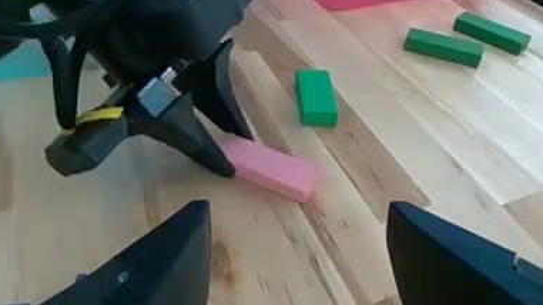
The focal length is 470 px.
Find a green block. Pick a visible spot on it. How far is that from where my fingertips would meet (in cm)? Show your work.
Where the fingertips would meet: at (312, 219), depth ≈ 10.9 cm
Green block: at (506, 39), depth ≈ 47.0 cm
Ahead = object depth - fingertip depth = 47.0 - 10.9 = 36.1 cm
Right of the fingertips ≈ 23.3 cm
Down from the fingertips ≈ -12.2 cm
Distance = √(ahead² + right² + down²) = √(36.1² + 23.3² + (-12.2)²) = 44.7 cm
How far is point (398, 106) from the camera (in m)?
0.402
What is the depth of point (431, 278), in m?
0.085
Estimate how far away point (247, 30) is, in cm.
49.5
